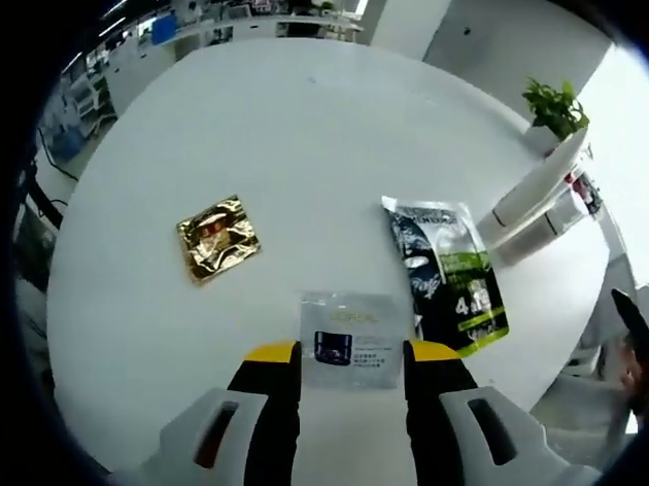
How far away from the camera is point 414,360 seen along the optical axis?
75 millimetres

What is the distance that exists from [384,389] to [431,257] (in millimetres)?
117

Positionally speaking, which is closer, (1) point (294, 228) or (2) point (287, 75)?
(1) point (294, 228)

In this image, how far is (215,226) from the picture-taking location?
167 mm

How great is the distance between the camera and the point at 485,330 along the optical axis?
0.15 meters

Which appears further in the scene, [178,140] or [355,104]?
[355,104]

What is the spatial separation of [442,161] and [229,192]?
27.0cm

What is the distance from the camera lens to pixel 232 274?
5.97 inches

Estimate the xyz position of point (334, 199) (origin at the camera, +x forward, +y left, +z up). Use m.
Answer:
(0.195, -0.009, 0.040)

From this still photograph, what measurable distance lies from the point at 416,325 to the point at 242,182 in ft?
0.64

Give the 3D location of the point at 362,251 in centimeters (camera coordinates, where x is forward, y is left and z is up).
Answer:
(17.4, -3.0, -0.7)

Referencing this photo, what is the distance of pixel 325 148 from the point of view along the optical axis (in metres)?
0.23

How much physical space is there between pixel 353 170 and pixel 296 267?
0.12 meters

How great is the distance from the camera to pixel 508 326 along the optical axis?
0.15m

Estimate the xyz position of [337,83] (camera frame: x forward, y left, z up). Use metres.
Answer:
(0.329, -0.016, 0.298)

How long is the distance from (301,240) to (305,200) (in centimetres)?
4.0

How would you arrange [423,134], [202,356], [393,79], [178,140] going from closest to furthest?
[202,356] < [178,140] < [423,134] < [393,79]

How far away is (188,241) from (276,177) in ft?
0.33

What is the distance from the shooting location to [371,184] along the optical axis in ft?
0.69

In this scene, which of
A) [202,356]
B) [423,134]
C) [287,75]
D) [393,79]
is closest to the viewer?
[202,356]

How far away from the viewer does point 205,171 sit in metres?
0.19

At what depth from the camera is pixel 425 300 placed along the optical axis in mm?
157

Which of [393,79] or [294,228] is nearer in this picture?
[294,228]
